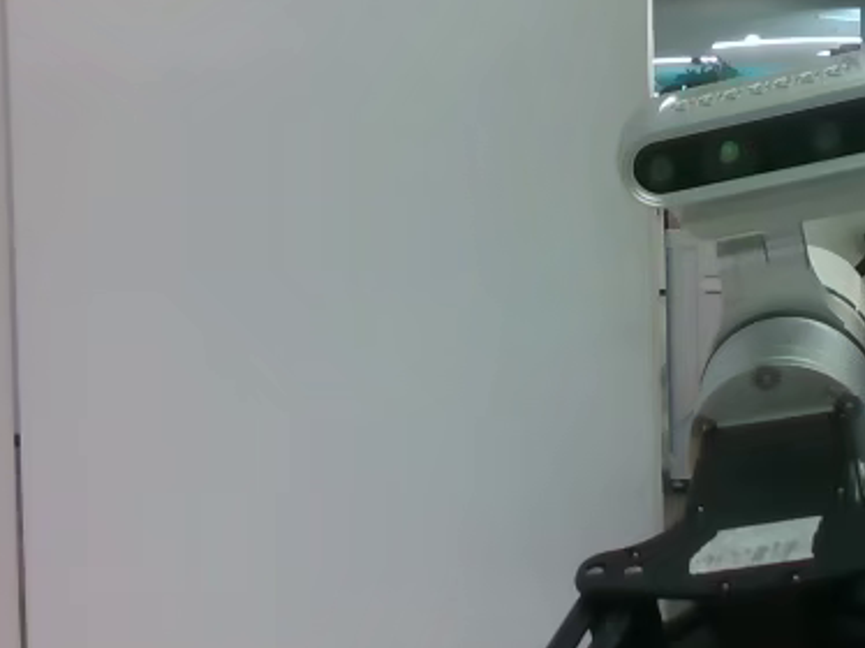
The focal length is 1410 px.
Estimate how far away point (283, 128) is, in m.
0.811
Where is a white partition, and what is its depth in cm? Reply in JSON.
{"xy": [329, 237], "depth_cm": 81.1}
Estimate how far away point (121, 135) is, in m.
0.830
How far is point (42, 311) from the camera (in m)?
0.849
